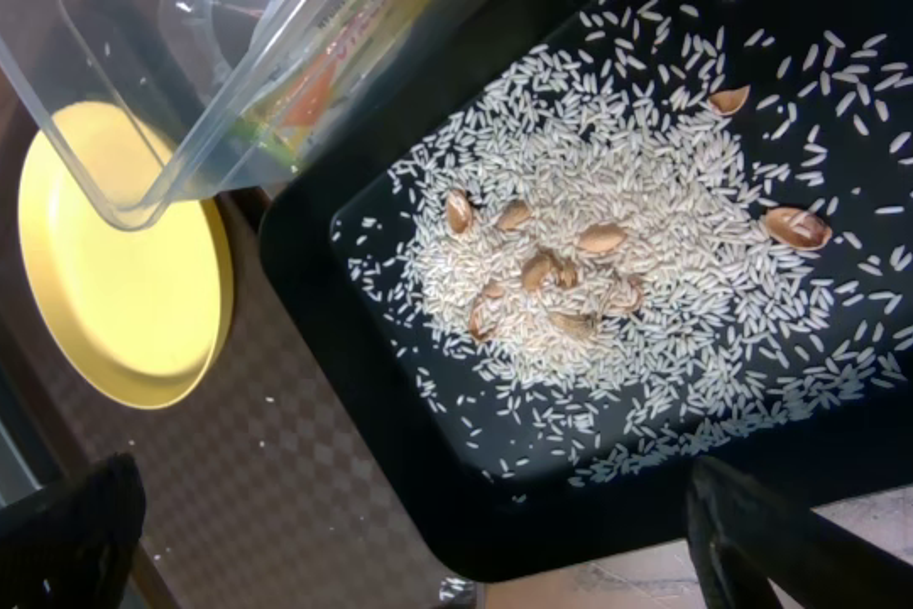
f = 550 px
**Is less or more of the round glossy yellow plate @ (134, 288) found on the photo's left half than on its right half?**
More.

**To put the black tray @ (871, 447) at the image centre by turning the camera, should the camera turn right or left?**
Right.

